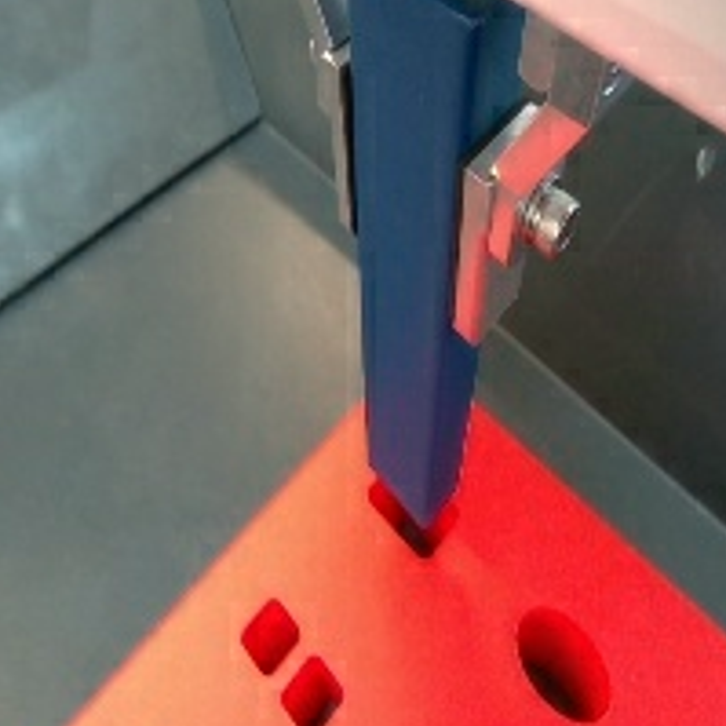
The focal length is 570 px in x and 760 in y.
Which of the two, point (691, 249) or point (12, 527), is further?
point (12, 527)

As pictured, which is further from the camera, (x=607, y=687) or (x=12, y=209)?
(x=12, y=209)

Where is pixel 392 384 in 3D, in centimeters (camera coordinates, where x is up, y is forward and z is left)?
(-0.5, 17.6, -0.9)

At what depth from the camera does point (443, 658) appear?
0.695 feet

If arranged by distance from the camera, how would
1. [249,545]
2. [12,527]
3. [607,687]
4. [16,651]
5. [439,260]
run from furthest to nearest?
[12,527] → [16,651] → [249,545] → [607,687] → [439,260]

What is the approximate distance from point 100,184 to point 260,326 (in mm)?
155

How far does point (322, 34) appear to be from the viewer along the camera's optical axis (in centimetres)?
12.5

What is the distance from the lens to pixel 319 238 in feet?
1.312

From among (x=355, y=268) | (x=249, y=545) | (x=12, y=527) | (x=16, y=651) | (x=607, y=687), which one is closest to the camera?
(x=607, y=687)

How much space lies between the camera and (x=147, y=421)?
338mm

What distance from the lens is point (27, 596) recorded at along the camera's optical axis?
293 millimetres

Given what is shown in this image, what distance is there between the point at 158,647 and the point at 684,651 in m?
0.200

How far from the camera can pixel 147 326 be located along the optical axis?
374 millimetres

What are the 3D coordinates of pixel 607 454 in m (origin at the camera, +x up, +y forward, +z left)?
(-0.037, 0.300, -0.132)

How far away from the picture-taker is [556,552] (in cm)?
22.7

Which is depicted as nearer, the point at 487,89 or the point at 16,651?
the point at 487,89

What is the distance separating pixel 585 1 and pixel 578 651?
0.197 m

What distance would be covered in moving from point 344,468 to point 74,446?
0.176m

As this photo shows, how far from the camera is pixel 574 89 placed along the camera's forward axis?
0.093 metres

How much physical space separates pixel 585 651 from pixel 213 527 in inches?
7.36

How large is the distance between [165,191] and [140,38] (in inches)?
3.43

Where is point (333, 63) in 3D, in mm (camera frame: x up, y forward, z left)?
(50, 126, 6)

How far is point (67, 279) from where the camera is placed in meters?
0.401
